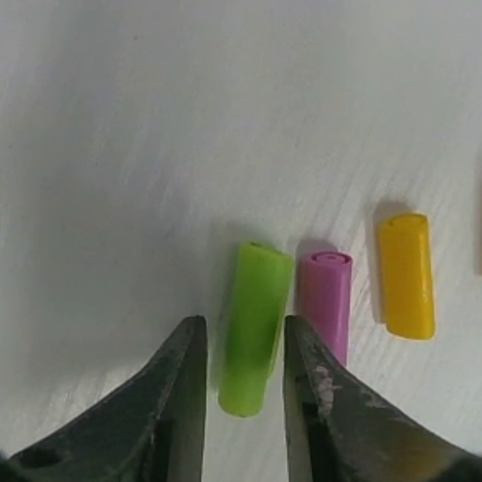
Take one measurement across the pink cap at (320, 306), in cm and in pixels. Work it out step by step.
Real size ≈ 1.2 cm
Edges: (298, 305), (348, 308)
Size in the image = √((348 - 298)² + (308 - 305)²) = 50 px
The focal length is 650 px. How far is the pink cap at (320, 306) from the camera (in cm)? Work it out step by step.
Distance = focal length · real size / size in the image = 650 · 1.2 / 50 = 15.6 cm
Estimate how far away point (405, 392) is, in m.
0.178
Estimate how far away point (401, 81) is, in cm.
14.8
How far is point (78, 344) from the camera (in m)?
0.140
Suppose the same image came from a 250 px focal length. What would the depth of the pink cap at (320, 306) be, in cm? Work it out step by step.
Distance = focal length · real size / size in the image = 250 · 1.2 / 50 = 6.0 cm
